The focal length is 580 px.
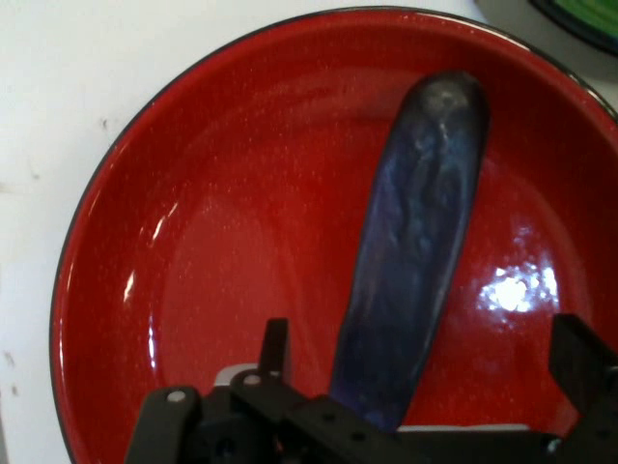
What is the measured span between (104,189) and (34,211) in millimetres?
75

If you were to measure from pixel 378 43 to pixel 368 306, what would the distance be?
0.368 feet

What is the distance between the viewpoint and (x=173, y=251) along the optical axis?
274 millimetres

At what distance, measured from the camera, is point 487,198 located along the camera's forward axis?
24.5cm

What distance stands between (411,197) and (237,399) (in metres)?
0.114

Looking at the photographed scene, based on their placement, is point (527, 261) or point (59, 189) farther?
point (59, 189)

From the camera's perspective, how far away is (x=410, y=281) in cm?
20.8

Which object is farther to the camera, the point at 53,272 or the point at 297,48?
the point at 53,272

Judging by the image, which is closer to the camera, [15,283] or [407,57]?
[407,57]

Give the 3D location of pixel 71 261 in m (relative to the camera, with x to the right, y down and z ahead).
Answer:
(-0.100, 0.013, 0.247)

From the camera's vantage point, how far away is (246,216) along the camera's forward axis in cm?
27.0

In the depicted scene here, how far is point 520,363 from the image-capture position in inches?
8.97

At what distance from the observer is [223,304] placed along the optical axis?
0.264m

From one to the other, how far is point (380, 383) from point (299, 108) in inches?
5.10

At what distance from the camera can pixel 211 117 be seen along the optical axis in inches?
10.52

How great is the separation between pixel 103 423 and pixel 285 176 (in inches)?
5.16

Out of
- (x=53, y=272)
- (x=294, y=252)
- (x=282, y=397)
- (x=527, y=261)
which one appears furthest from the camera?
(x=53, y=272)

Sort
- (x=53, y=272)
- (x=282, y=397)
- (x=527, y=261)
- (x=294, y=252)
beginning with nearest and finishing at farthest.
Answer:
(x=282, y=397) < (x=527, y=261) < (x=294, y=252) < (x=53, y=272)

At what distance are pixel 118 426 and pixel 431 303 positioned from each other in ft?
0.465

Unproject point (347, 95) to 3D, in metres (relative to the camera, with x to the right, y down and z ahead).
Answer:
(0.017, -0.061, 0.264)

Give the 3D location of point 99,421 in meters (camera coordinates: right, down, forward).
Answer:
(-0.087, 0.079, 0.243)

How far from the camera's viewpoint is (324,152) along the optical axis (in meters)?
0.267

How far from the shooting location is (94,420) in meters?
0.241
